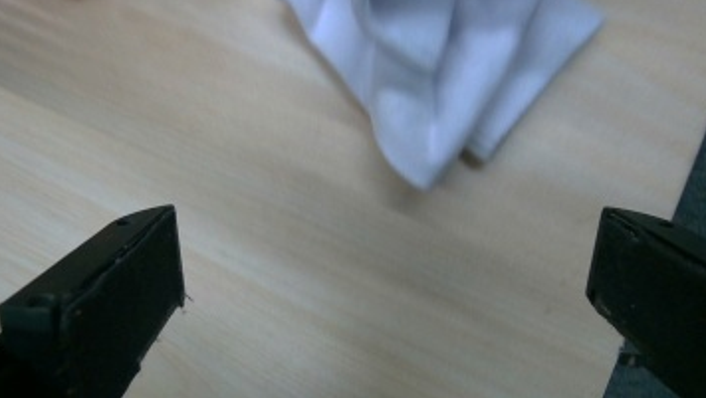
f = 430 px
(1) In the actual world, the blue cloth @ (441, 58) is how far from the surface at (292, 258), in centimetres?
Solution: 9
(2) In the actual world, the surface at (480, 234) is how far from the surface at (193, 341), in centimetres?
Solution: 12
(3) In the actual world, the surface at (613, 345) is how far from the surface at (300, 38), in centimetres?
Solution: 17
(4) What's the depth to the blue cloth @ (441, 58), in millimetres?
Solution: 153
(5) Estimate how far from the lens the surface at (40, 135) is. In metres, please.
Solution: 0.18
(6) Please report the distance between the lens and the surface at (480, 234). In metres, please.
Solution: 0.16
